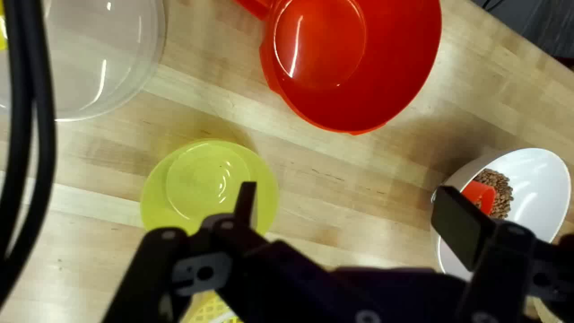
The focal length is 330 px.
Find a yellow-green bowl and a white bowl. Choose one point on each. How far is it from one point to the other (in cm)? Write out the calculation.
Yellow-green bowl: pixel (202, 175), depth ~ 32.2 cm
White bowl: pixel (545, 179), depth ~ 39.9 cm
Offset in the image plane ~ 39.6 cm
Depth offset = 39.9 - 32.2 = 7.7 cm
Straight-line distance = sqrt(offset in the image plane**2 + depth offset**2) = sqrt(39.6**2 + 7.7**2) = 40.3 cm
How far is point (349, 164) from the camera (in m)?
0.37
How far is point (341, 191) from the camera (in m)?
0.38
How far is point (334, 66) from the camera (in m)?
0.32
